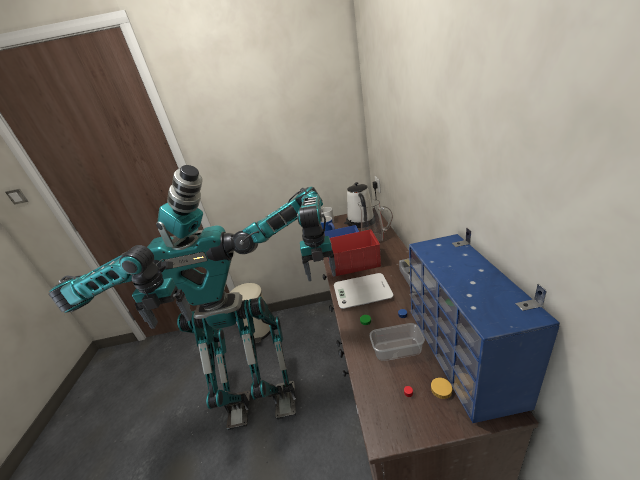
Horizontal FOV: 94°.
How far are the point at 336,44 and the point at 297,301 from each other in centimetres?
178.0

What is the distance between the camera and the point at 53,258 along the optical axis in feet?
6.604

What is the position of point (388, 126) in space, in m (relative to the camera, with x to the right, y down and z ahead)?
(0.325, -0.538, 1.402)

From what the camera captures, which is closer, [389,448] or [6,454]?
[389,448]

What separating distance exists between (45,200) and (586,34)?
2496 mm

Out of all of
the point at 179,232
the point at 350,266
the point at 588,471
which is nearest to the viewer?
the point at 588,471

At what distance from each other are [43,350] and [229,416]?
1.378 metres

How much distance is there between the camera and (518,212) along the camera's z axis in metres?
0.650

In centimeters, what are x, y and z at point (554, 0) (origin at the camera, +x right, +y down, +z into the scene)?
(37.2, -38.0, 46.9)

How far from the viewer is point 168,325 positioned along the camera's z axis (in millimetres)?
2392

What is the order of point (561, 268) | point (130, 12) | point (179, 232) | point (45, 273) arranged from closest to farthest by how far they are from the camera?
point (561, 268)
point (179, 232)
point (130, 12)
point (45, 273)

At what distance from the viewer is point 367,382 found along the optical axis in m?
0.880

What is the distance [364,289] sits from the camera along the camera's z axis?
1.220 m

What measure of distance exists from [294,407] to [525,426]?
125.1 centimetres

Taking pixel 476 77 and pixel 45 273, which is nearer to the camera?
pixel 476 77

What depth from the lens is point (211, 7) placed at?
4.871 feet

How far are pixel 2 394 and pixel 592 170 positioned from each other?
272.7 cm

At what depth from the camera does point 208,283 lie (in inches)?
46.82

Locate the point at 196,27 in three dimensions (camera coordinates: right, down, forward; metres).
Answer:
(-0.633, -1.089, 1.515)

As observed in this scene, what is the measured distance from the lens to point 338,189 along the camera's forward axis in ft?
6.594

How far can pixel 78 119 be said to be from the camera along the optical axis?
1649 millimetres

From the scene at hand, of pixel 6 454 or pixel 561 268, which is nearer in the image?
pixel 561 268

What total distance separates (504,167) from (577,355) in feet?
1.331
